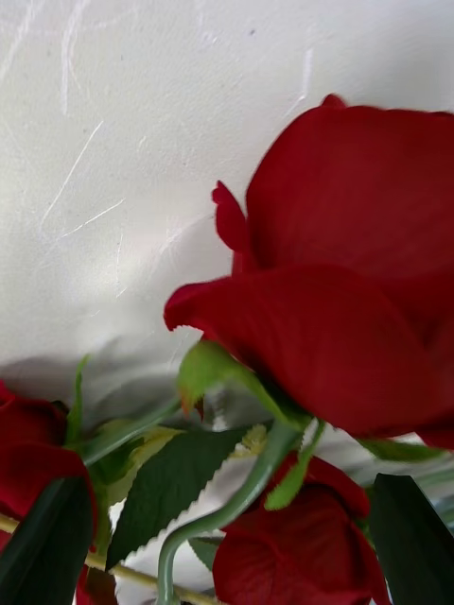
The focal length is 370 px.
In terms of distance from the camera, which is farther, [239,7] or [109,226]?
[109,226]

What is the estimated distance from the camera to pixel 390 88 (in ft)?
0.314

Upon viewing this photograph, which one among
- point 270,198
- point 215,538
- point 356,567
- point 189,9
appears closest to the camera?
point 189,9

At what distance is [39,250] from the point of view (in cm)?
11.5

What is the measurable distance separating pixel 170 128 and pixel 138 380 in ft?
0.300

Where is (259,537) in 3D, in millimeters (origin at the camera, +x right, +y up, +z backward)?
(15, -96, -151)

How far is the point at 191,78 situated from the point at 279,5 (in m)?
0.026

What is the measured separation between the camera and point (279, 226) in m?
0.106

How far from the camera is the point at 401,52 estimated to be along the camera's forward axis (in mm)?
92

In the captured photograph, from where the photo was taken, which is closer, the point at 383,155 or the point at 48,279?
the point at 383,155

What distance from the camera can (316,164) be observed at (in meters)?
0.100

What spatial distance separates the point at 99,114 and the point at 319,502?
162mm

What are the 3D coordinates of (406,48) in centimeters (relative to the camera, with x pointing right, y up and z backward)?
(4.6, 6.3, -9.1)

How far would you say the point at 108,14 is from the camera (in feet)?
0.280

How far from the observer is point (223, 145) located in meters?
0.101

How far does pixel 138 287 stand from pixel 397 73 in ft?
0.311

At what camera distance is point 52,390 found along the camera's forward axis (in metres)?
0.145
